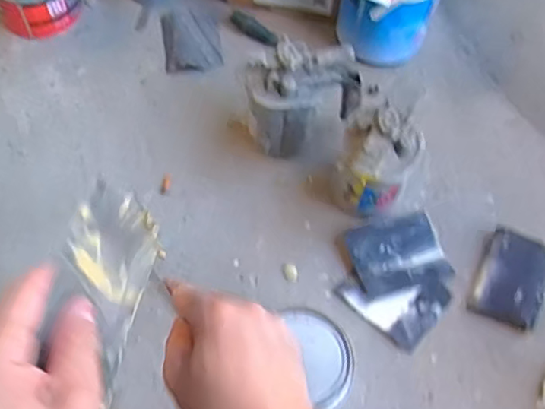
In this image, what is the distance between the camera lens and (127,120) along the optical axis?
38.39 inches

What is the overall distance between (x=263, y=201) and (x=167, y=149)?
0.185 metres

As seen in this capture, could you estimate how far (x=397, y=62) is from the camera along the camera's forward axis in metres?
1.029

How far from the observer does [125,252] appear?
1.102 feet

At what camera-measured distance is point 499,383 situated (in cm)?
79.4

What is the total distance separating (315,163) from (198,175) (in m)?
0.190

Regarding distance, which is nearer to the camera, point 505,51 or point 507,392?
point 507,392

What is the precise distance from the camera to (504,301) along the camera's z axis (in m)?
0.835

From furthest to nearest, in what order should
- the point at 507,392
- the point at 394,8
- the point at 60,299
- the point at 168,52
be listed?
the point at 168,52 > the point at 394,8 > the point at 507,392 > the point at 60,299

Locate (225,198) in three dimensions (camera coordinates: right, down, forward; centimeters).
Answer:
(-7.4, -0.9, 91.1)

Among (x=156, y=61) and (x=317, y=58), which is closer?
(x=317, y=58)

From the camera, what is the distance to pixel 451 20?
1.081 metres

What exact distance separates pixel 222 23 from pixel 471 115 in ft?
1.519

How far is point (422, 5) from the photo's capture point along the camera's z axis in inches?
36.29

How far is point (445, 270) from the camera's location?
86.2cm

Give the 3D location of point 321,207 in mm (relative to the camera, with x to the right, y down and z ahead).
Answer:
(75, 5, 898)

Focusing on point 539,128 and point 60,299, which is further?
point 539,128

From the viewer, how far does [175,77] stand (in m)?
1.015

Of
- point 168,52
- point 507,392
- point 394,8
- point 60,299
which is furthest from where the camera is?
point 168,52

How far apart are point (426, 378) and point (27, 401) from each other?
2.145 ft

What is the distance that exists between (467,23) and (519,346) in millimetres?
582

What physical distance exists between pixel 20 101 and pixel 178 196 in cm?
33.2

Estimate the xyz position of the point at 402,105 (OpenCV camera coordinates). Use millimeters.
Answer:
(181, -139, 824)
